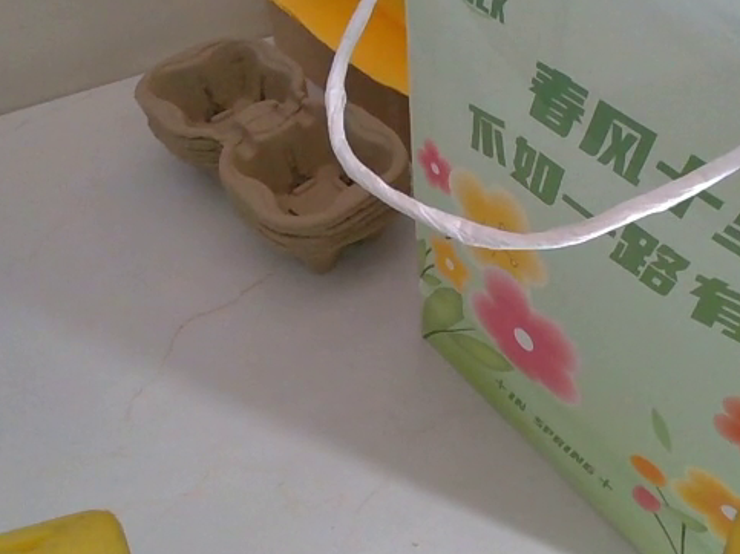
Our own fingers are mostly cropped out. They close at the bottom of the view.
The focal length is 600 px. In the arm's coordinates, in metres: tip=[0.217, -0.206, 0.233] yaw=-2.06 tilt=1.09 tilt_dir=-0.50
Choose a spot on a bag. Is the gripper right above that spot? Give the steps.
Bag: at (700, 363)
Spot straight below the gripper: below the picture
Error right in the picture ≈ 0.086 m
Error up in the picture ≈ 0.070 m
Picture right, in the arm's axes = (cos(yaw), sin(yaw)) = (cos(-2.06), sin(-2.06)) = (-0.470, -0.883)
Picture up, in the arm's axes = (-sin(yaw), cos(yaw)) = (0.883, -0.470)
Move = error right × picture right + error up × picture up = 0.086 × (-0.470, -0.883) + 0.070 × (0.883, -0.470) = (0.021, -0.109) m
Target = tip + move = (0.217, -0.206) + (0.021, -0.109) = (0.238, -0.315) m
Length of the move = √(0.021² + (-0.109)²) = 0.111 m
Lined up (within 0.02 m)? 0.111 ≥ 0.02, so no
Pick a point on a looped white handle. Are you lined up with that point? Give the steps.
Looped white handle: at (477, 234)
Spot straight below the gripper: below the picture
Error right in the picture ≈ 0.010 m
Error up in the picture ≈ 0.052 m
Picture right, in the arm's axes = (cos(yaw), sin(yaw)) = (cos(-2.06), sin(-2.06)) = (-0.470, -0.883)
Picture up, in the arm's axes = (-sin(yaw), cos(yaw)) = (0.883, -0.470)
Move = error right × picture right + error up × picture up = 0.010 × (-0.470, -0.883) + 0.052 × (0.883, -0.470) = (0.041, -0.033) m
Target = tip + move = (0.217, -0.206) + (0.041, -0.033) = (0.258, -0.239) m
Length of the move = √(0.041² + (-0.033)²) = 0.053 m
Lined up (within 0.02 m)? 0.053 ≥ 0.02, so no
